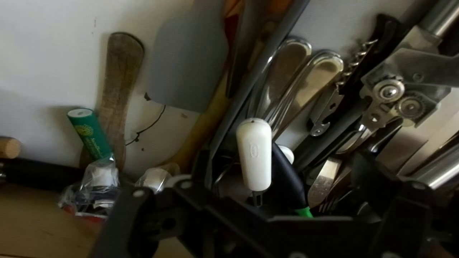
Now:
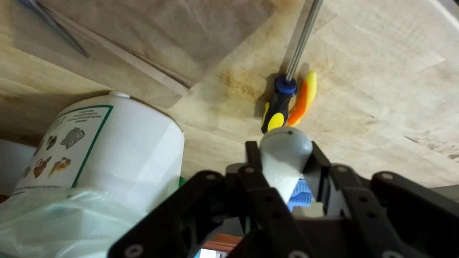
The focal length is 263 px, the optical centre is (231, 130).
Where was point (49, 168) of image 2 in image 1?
out of view
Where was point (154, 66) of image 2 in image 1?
out of view
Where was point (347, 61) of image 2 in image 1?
out of view
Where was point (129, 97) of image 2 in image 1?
out of view
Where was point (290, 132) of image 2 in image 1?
moved
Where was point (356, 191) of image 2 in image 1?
on the gripper
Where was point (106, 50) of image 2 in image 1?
out of view
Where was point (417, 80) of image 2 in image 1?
out of view
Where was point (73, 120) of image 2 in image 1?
out of view
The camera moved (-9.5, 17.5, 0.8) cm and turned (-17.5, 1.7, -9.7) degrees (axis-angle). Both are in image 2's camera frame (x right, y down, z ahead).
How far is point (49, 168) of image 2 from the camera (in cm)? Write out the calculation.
In image 1: out of view, so can't triangulate
Estimated depth ≈ 27.5 cm
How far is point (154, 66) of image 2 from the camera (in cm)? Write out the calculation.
In image 1: out of view, so can't triangulate
Estimated depth ≈ 26.8 cm
